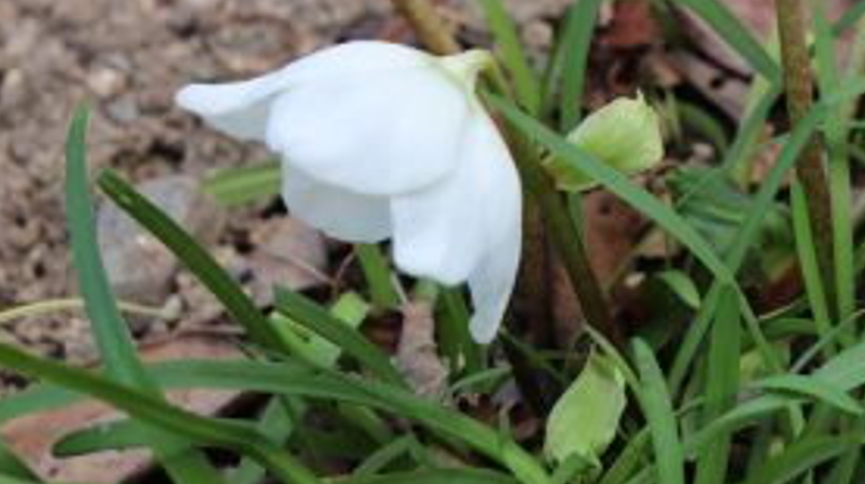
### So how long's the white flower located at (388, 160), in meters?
I'd put the white flower located at (388, 160) at 0.064 meters.

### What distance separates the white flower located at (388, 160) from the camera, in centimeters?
I'd say 56.1 centimeters.

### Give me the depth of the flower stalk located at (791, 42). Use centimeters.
Estimated at 62.2 centimeters.

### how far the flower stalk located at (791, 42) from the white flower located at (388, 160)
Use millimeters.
Estimated: 97 millimeters.

